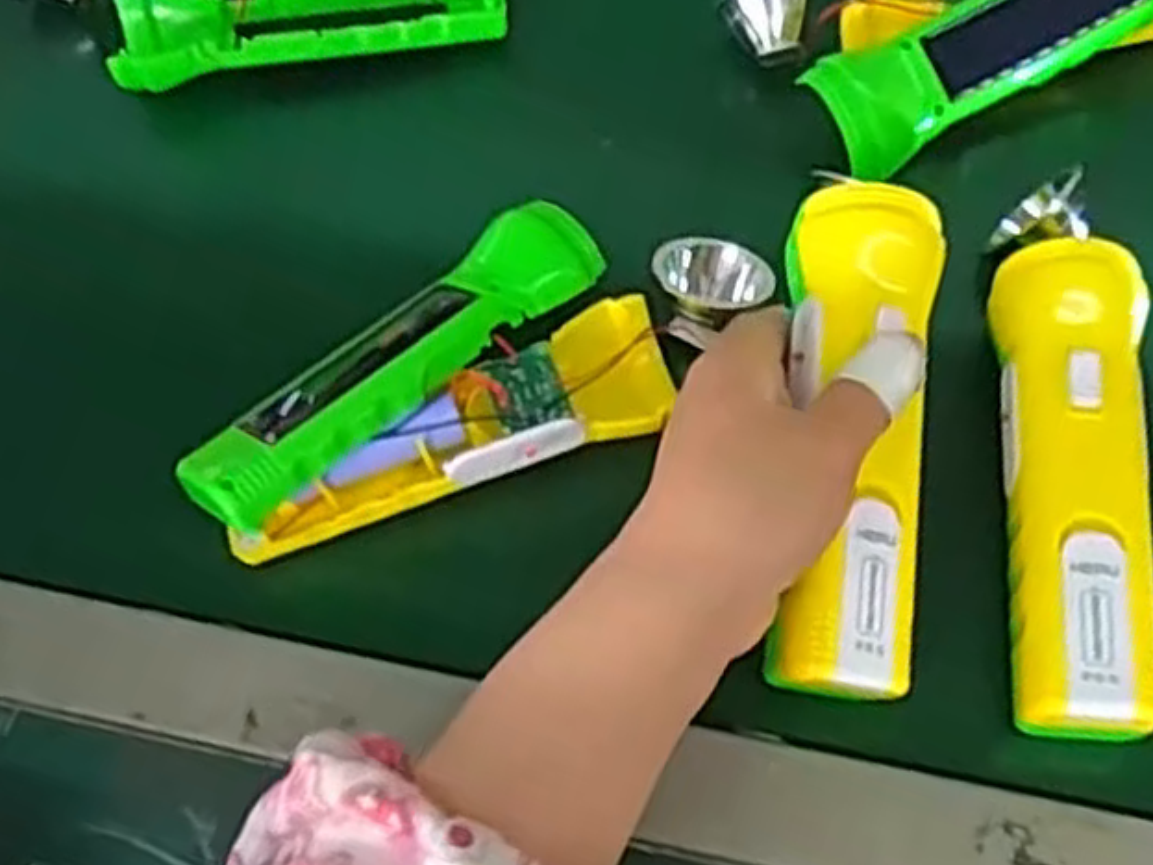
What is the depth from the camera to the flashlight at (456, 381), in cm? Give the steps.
Opposite edges: (230, 554), (606, 265)
Real size across the line of sight ≈ 16.3 cm
Apparent size = √((606 − 230)² + (554 − 265)²) = 474 px
Focal length ≈ 1250 px
Depth = focal length × real size / apparent size = 1250 × 16.3 / 474 = 43.0 cm
